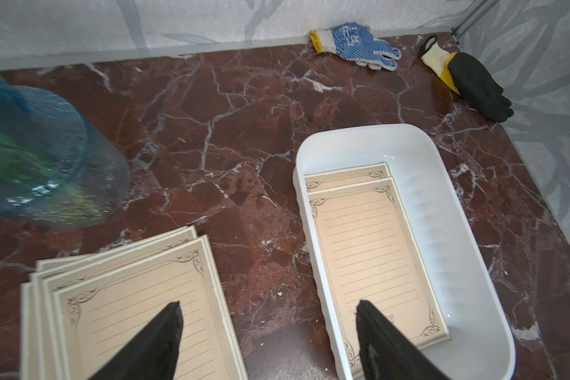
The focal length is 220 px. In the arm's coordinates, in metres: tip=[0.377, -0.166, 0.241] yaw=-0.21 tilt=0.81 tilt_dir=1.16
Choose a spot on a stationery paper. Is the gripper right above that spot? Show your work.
Stationery paper: at (328, 180)
Spot straight below the gripper: (236, 281)
Gap right in the picture ≈ 0.152 m
Gap up in the picture ≈ 0.152 m
Picture right, in the arm's axes = (cos(yaw), sin(yaw)) = (cos(-0.21), sin(-0.21)) = (0.978, -0.208)
Picture up, in the arm's axes = (-sin(yaw), cos(yaw)) = (0.208, 0.978)
Move = gap right · picture right + gap up · picture up = 0.152 · (0.978, -0.208) + 0.152 · (0.208, 0.978) = (0.180, 0.117) m
Goal = tip + move = (0.377, -0.166) + (0.180, 0.117) = (0.557, -0.049) m
Distance to move = √(0.180² + 0.117²) = 0.215 m
Lined up (within 0.02 m)? 0.215 ≥ 0.02, so no
